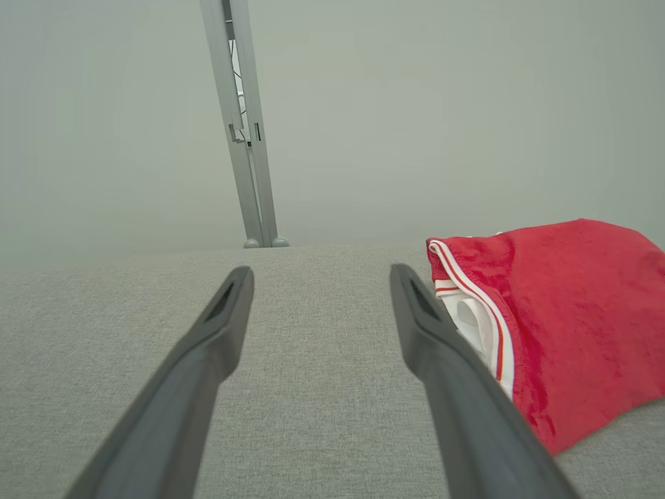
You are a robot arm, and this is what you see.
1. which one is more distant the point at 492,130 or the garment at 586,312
the point at 492,130
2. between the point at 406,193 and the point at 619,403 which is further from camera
the point at 406,193
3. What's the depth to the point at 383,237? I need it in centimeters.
80.2 cm
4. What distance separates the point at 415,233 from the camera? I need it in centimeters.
80.1 cm
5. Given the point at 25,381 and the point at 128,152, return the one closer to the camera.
the point at 25,381
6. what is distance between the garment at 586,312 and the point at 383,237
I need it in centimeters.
53.9 cm
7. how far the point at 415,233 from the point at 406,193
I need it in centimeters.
10.2 cm
